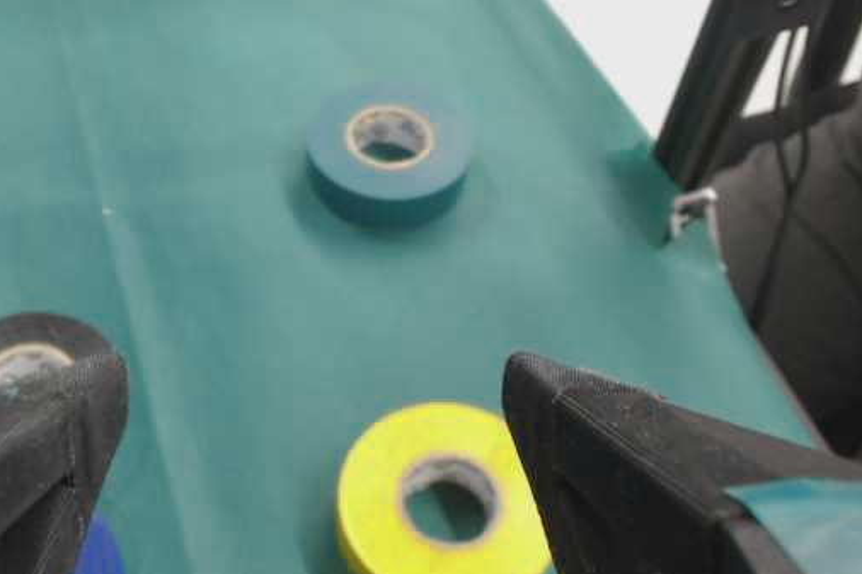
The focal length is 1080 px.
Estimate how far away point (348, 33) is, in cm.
53.7
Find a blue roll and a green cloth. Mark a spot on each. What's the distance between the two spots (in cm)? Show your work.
Blue roll: at (390, 149), depth ≈ 48.9 cm
Green cloth: at (50, 120), depth ≈ 49.3 cm
Offset across the image ≈ 15.5 cm
Depth offset = 49.3 − 48.9 = 0.4 cm
Total distance = √(offset across the image² + depth offset²) = √(15.5² + 0.4²) = 15.5 cm
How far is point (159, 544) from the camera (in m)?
0.374
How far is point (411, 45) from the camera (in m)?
0.533
